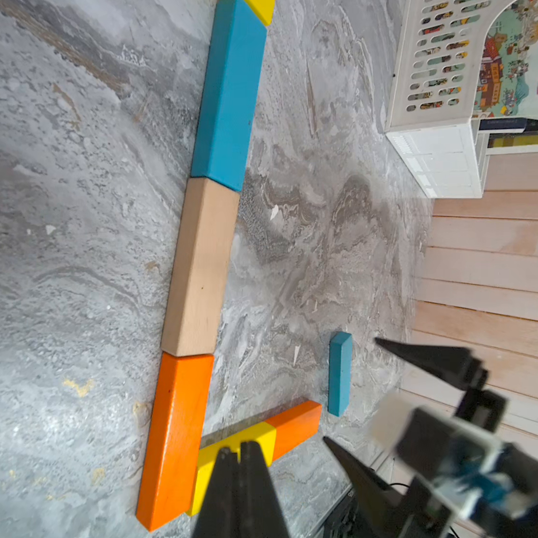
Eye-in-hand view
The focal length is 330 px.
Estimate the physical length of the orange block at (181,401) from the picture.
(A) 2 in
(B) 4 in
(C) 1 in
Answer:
(B) 4 in
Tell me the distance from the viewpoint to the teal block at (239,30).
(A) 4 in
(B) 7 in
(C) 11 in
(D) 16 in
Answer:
(B) 7 in
